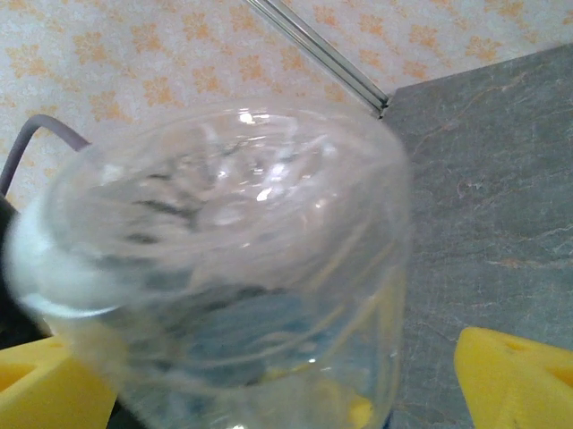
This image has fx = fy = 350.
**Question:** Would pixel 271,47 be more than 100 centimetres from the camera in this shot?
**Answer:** no

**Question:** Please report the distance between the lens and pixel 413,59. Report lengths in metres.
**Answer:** 0.647

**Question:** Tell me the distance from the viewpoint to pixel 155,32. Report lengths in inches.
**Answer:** 24.5

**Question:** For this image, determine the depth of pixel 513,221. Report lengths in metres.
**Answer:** 0.409

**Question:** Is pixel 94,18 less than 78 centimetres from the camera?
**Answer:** yes

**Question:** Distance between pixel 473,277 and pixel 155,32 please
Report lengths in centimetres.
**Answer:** 64.5

